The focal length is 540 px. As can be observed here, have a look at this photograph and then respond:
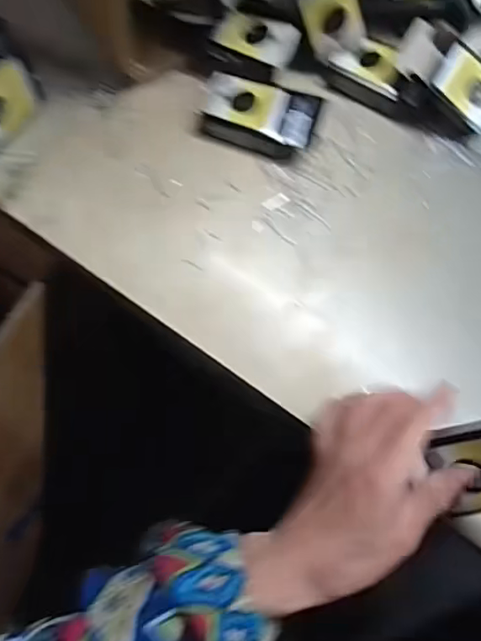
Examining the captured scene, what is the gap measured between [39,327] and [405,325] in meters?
0.308

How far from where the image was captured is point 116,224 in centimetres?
43.9

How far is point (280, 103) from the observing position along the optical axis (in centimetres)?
46.3

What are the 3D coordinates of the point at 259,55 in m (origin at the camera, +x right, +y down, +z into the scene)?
(0.017, -0.229, 0.468)

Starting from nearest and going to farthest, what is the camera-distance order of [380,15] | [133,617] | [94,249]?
[133,617]
[94,249]
[380,15]

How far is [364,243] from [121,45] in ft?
0.834

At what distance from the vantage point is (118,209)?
44.5 cm

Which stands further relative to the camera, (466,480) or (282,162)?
(282,162)

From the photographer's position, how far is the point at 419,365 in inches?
16.36

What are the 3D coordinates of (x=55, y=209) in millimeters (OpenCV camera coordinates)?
(-147, -88, 437)

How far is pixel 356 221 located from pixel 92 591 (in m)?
0.335

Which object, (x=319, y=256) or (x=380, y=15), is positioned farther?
(x=380, y=15)

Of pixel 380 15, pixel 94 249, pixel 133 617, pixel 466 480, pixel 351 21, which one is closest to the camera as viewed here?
pixel 133 617

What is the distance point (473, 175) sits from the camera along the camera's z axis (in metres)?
0.481

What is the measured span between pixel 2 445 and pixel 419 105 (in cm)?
48.5

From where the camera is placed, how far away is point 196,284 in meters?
0.423

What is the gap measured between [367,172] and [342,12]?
139 mm

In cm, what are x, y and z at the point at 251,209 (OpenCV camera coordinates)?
(1.0, -9.3, 45.1)

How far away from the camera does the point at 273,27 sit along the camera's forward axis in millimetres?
470

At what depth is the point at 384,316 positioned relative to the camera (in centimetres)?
43.3

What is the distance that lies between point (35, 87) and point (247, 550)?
15.09 inches

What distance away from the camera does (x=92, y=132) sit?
0.464 m

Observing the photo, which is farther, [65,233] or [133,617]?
[65,233]
